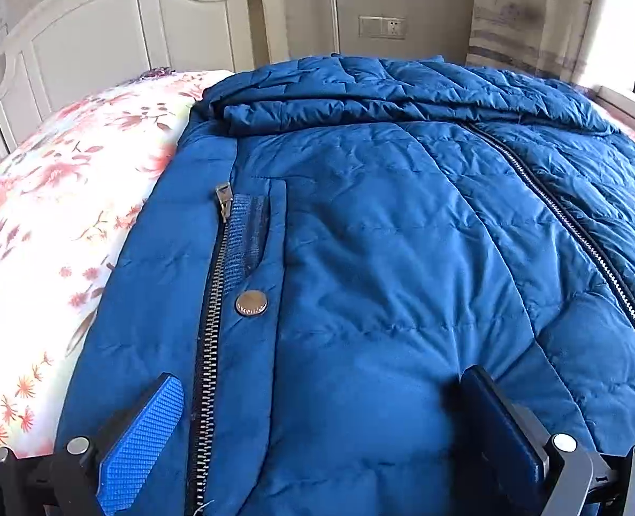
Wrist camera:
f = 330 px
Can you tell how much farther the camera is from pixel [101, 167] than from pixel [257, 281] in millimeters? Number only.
97

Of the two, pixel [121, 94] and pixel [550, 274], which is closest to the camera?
pixel [550, 274]

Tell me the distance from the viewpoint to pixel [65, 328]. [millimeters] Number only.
144

